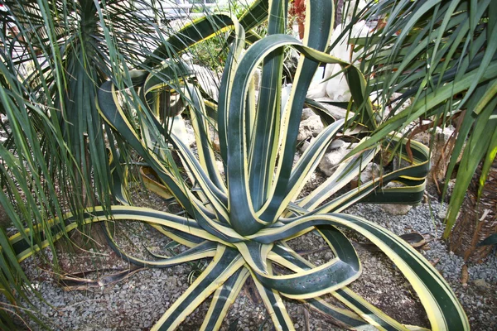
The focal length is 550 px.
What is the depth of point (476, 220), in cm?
198.1
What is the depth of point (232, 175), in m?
1.773
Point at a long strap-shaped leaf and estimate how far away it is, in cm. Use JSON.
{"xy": [103, 216], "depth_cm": 190.0}
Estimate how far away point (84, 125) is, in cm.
164.6
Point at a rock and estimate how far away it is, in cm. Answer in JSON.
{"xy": [334, 159], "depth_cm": 255.9}
